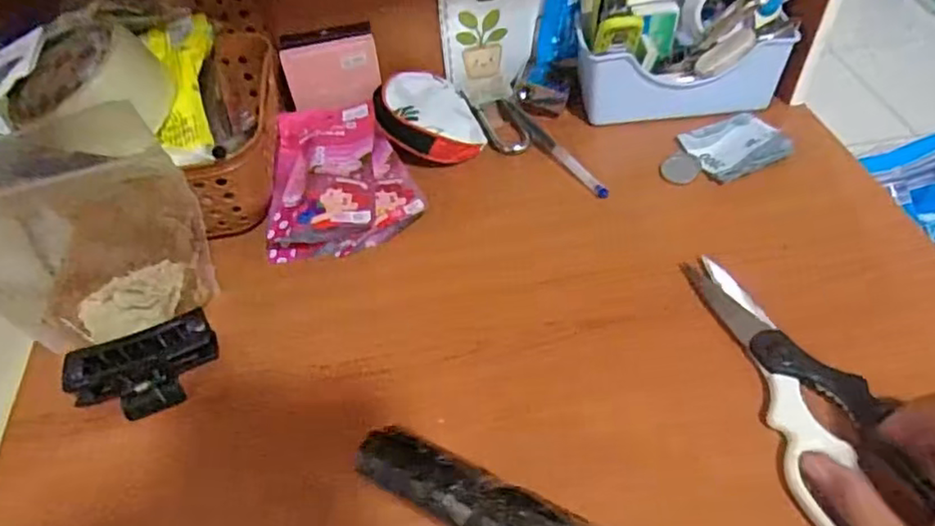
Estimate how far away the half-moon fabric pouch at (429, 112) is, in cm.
51.8
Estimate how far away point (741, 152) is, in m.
0.481
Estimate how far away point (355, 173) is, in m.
0.468
